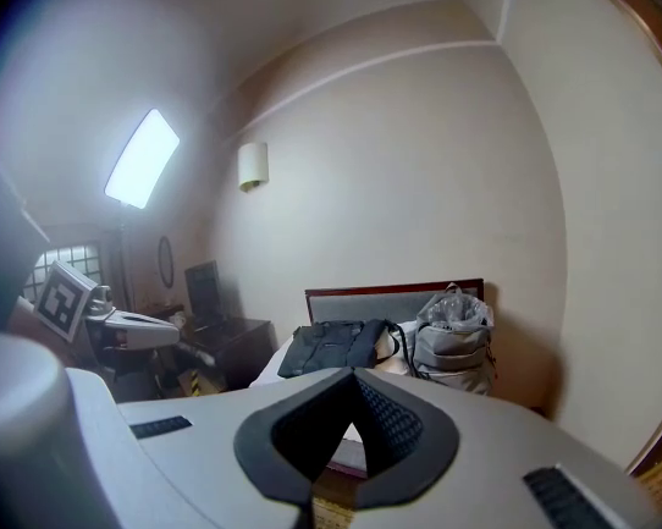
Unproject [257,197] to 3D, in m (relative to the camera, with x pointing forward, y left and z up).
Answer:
(1.215, 0.513, 0.462)

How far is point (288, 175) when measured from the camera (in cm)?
106.4

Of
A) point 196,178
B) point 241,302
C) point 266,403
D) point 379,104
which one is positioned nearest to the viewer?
point 266,403

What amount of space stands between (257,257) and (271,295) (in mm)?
283

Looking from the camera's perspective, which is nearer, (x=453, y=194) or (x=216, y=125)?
(x=453, y=194)

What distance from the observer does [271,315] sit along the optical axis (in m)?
1.252

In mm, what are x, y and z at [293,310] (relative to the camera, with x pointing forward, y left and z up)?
(1135, 236, -289)

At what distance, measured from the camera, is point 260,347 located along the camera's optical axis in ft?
3.944

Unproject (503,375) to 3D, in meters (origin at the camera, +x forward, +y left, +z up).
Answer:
(0.593, -0.848, -0.553)

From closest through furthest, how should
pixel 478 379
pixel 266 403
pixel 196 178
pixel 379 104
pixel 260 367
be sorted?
pixel 266 403
pixel 478 379
pixel 379 104
pixel 260 367
pixel 196 178

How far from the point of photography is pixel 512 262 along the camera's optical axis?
1.863 feet

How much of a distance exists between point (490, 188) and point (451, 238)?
28.2cm

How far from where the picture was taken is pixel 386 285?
836 millimetres

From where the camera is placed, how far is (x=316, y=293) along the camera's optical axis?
1009 millimetres

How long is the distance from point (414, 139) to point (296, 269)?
36.19 inches

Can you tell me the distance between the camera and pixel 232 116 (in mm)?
1340

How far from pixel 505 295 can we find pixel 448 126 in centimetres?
79.9

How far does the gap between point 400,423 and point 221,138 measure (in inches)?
83.19

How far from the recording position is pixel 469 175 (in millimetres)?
619

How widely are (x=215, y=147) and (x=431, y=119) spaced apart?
181.3 centimetres

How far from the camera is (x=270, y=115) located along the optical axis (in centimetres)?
111.7

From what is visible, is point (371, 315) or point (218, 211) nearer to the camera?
point (371, 315)

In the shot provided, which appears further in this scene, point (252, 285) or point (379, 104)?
point (252, 285)
